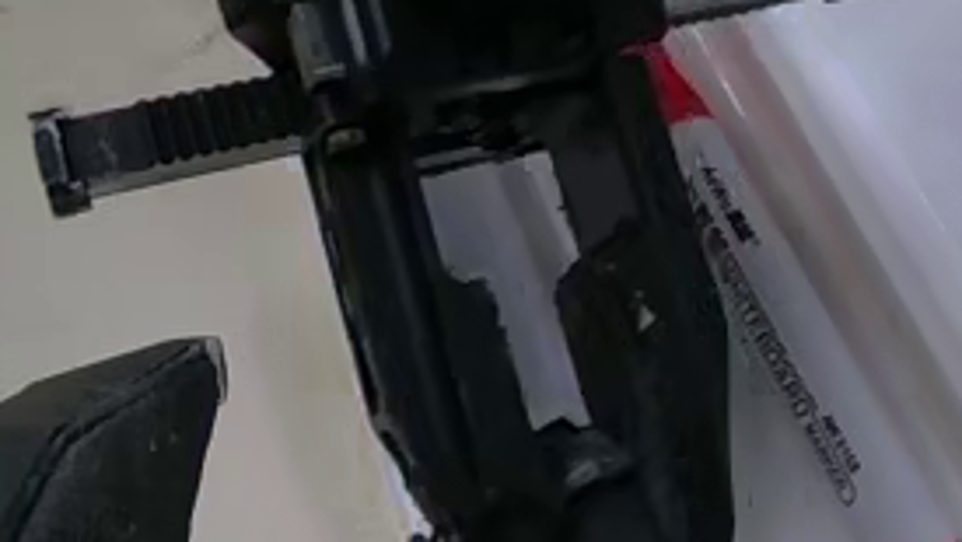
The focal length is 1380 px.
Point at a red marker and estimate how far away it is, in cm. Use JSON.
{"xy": [897, 522], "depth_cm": 19.9}
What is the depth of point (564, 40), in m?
0.15
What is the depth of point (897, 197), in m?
0.22
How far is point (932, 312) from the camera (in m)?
0.21
